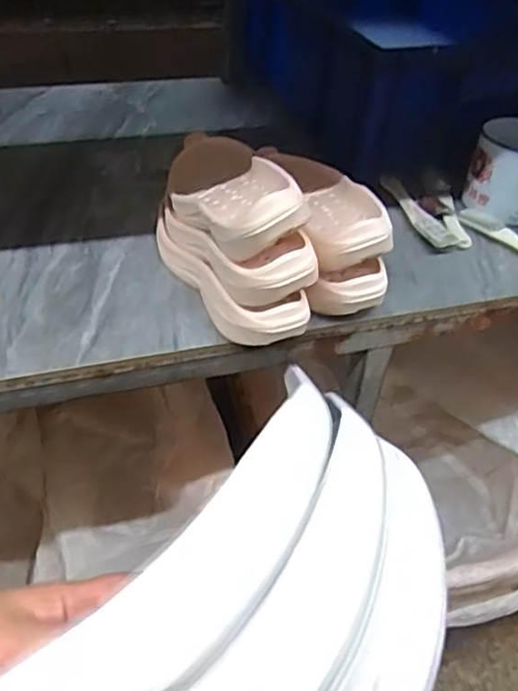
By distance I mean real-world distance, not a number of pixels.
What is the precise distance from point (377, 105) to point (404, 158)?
85 mm

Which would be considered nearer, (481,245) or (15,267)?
(15,267)

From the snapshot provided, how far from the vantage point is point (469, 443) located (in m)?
1.277

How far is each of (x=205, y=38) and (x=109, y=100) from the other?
772mm

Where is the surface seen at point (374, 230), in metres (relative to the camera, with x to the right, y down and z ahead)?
(0.098, -0.099, 0.547)

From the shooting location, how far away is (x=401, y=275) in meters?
0.670

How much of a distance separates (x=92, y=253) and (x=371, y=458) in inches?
19.24

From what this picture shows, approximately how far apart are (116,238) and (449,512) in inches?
36.46

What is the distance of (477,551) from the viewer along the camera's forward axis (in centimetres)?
103.0

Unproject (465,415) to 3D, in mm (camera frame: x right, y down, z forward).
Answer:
(418, 139, 1316)

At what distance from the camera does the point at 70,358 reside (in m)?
0.549

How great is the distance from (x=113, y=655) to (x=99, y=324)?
1.316 ft

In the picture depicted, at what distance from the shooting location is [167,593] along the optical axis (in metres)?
0.222

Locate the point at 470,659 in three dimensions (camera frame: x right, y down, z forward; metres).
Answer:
(0.420, 0.625, 1.312)

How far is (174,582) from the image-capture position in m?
0.222

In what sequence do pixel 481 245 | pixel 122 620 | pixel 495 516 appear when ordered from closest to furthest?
pixel 122 620
pixel 481 245
pixel 495 516

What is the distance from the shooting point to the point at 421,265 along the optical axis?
69.3 centimetres

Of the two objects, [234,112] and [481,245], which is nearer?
[481,245]

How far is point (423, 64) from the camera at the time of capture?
2.355 ft

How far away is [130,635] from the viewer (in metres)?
0.220

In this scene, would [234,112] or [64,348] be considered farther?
[234,112]

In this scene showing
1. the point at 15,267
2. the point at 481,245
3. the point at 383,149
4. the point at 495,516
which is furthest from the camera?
the point at 495,516

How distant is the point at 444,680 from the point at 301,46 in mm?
1173
